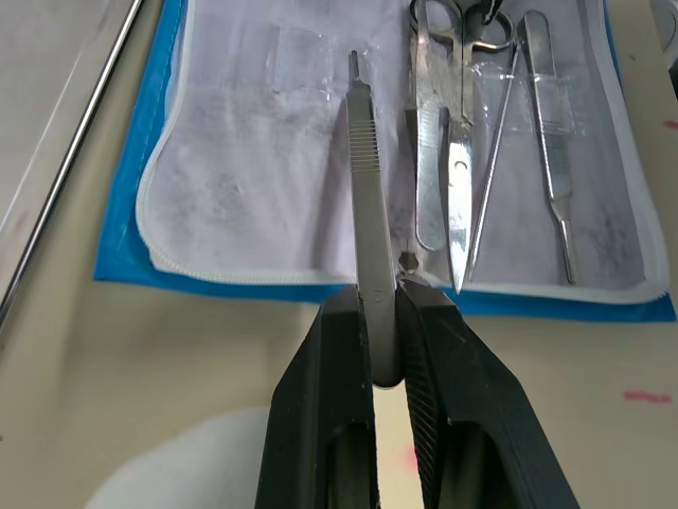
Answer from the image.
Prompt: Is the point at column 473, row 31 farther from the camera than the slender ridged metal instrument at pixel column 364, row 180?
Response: yes

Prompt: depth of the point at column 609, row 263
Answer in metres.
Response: approx. 0.142m

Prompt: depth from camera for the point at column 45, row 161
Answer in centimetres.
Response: approx. 14.1cm

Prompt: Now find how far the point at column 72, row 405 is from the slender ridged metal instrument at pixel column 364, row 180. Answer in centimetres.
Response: approx. 10.3cm

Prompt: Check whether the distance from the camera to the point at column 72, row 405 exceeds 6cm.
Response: yes

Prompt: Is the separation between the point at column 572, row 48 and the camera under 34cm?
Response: yes

